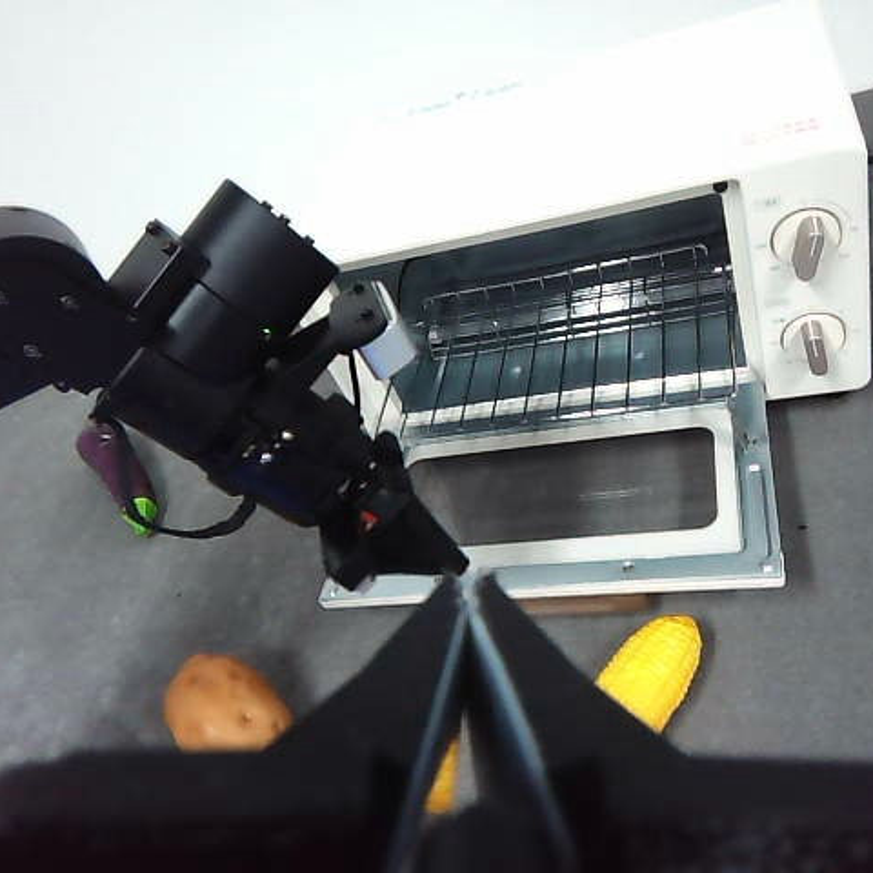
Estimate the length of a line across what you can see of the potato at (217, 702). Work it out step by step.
True size ~ 7.8 cm
Edge pixels: (162, 702), (284, 702)
Size in the image = 284 - 162 = 122 px
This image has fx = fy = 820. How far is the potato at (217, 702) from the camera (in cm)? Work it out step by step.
Distance = focal length * true size / size in the image = 820 * 7.8 / 122 = 52.4 cm
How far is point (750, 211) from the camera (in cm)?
45.2
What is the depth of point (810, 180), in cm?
43.4
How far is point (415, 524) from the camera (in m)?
0.411
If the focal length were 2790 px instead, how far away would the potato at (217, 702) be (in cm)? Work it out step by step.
Distance = focal length * true size / size in the image = 2790 * 7.8 / 122 = 178.4 cm
